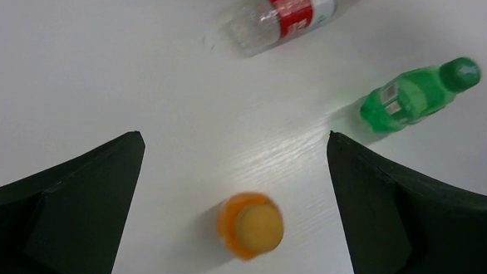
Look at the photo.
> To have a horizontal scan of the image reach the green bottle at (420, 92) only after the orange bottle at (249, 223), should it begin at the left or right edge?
left
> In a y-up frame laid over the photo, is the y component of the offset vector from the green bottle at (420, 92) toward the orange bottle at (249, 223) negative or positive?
negative
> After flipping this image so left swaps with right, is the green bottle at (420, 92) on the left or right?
left
